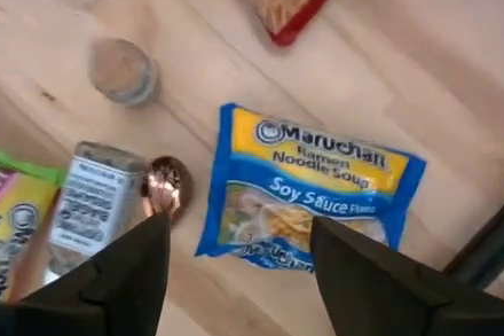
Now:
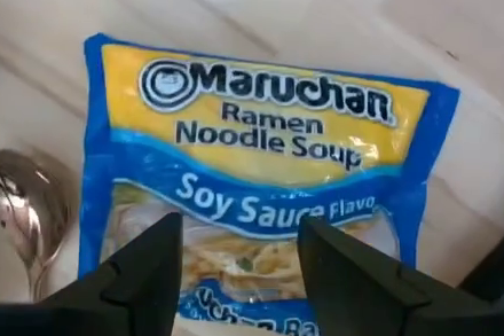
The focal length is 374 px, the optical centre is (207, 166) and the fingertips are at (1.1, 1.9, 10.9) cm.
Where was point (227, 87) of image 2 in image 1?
[300, 138]
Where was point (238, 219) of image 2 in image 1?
[303, 201]
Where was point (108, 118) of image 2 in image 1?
[231, 146]
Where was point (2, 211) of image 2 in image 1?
[154, 190]
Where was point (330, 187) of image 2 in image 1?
[351, 195]
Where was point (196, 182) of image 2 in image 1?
[282, 182]
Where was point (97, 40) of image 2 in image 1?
[230, 105]
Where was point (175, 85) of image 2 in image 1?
[273, 133]
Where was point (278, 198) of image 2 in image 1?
[325, 195]
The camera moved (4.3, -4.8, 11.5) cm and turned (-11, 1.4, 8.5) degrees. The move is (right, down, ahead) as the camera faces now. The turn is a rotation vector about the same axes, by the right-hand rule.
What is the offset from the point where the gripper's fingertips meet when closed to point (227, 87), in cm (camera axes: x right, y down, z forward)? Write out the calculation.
Same point in image 1: (300, 138)
Lens distortion: small
With the camera's turn undone = (300, 138) rotated by (11, -1.4, -8.5) degrees = (283, 51)
Disparity in x = 283 - 227 = 56 px
Pixels from centre = 283 - 207 = 76 px
Depth = (focal length * move right - pixels from centre * move ahead) / disparity = (374 * 4.3 - 76 * 11.5) / 56 = (1608.2 - 874) / 56 = 734.2 / 56 = 13.1 cm
Right of the camera = (x - centre x) * depth / focal length = (227 - 207) * 13.1 / 374 = 0.7 cm
Down from the camera = (y - centre y) * depth / focal length = (87 - 166) * 13.1 / 374 = -2.8 cm
From the fingertips = (right, down, depth) - fingertips = (0.7, -2.8, 13.1) - (1.1, 1.9, 10.9) = (-0.4, -4.7, 2.2) cm
Between the fingers? no
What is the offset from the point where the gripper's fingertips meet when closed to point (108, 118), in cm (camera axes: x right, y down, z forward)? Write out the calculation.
Same point in image 1: (231, 146)
Lens distortion: small
With the camera's turn undone = (231, 146) rotated by (11, -1.4, -8.5) degrees = (214, 70)
Disparity in x = 214 - 108 = 106 px
Pixels from centre = 214 - 207 = 7 px
Depth = (focal length * move right - pixels from centre * move ahead) / disparity = (374 * 4.3 - 7 * 11.5) / 106 = (1608.2 - 80.5) / 106 = 1527.7 / 106 = 14.4 cm
Right of the camera = (x - centre x) * depth / focal length = (108 - 207) * 14.4 / 374 = -3.8 cm
Down from the camera = (y - centre y) * depth / focal length = (118 - 166) * 14.4 / 374 = -1.8 cm
From the fingertips = (right, down, depth) - fingertips = (-3.8, -1.8, 14.4) - (1.1, 1.9, 10.9) = (-4.9, -3.7, 3.5) cm
Between the fingers? no
